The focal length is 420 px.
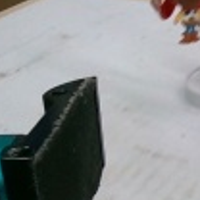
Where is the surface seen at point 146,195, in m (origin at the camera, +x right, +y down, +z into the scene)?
(0.031, 0.063, 0.273)

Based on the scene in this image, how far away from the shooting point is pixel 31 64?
0.499 metres

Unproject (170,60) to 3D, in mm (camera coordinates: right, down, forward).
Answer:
(71, -40, 420)

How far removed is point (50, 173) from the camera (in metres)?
0.080

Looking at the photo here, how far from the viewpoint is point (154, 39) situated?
1.551 ft

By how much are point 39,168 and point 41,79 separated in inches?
15.22

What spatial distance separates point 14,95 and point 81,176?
360 millimetres

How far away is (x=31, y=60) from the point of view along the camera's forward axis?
50.9cm

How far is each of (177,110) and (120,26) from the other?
0.216 metres

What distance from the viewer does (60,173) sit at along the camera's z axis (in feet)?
0.275

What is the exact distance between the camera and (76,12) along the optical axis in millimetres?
618

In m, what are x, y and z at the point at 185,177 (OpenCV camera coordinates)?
(0.058, 0.053, 0.276)

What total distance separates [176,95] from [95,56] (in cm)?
13.6

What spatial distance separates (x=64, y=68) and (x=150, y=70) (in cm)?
10.1

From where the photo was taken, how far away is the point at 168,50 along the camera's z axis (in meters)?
0.438

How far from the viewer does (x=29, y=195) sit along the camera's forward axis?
77 millimetres

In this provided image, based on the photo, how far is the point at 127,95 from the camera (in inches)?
15.16
